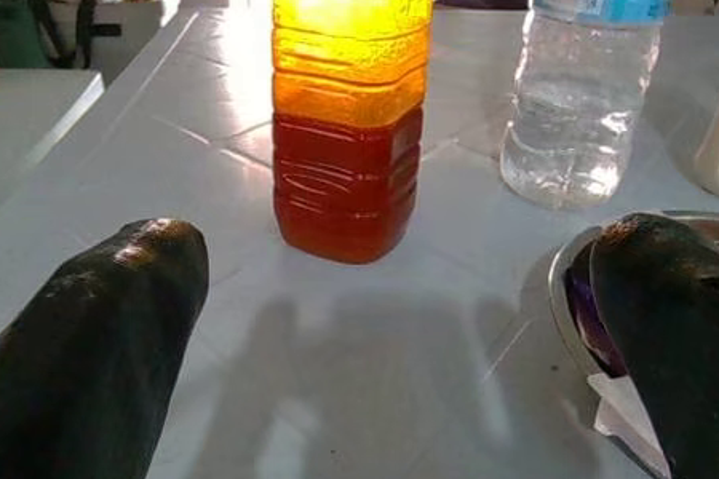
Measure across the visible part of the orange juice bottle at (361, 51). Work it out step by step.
True size ≈ 6.0 cm
Endpoints: (272, 51), (429, 51)
Apparent size = 429 - 272 = 157 px
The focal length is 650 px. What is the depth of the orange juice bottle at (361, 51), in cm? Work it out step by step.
Depth = focal length * true size / apparent size = 650 * 6.0 / 157 = 24.8 cm
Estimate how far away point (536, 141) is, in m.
0.316
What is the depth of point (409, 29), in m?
0.239
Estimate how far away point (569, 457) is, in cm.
19.1
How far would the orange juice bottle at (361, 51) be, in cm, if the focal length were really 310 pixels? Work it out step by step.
Depth = focal length * true size / apparent size = 310 * 6.0 / 157 = 11.8 cm
